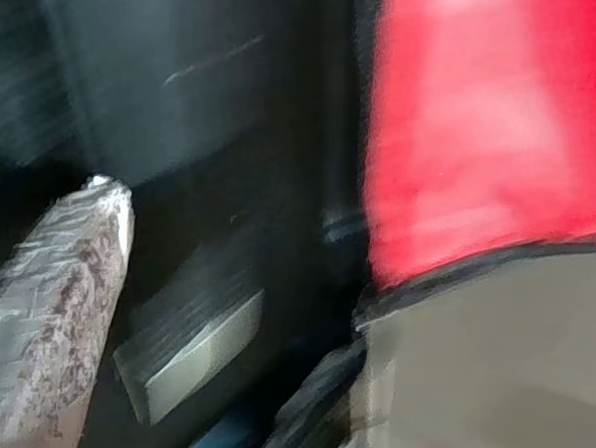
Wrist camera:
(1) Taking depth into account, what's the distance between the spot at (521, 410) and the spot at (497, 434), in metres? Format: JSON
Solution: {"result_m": 0.048}
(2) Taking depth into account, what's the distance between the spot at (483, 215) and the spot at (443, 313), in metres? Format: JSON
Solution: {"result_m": 0.236}
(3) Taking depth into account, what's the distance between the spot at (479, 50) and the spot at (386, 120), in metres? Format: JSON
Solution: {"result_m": 0.041}
